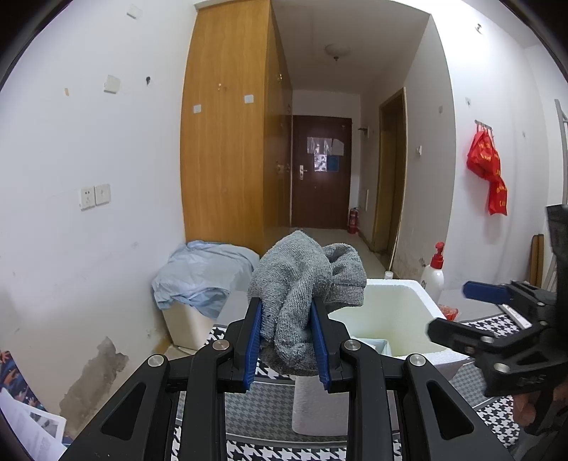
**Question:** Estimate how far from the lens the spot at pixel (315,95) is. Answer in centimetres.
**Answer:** Around 312.3 cm.

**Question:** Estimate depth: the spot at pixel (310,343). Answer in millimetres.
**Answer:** Around 105 mm.

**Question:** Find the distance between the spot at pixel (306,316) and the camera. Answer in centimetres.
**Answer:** Around 10.8 cm.

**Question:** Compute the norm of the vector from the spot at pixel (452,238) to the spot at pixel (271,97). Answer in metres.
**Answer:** Around 1.601 m.

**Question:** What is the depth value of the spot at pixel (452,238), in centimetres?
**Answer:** Around 118.1 cm.

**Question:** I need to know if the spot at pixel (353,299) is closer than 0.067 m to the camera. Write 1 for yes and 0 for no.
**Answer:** 0

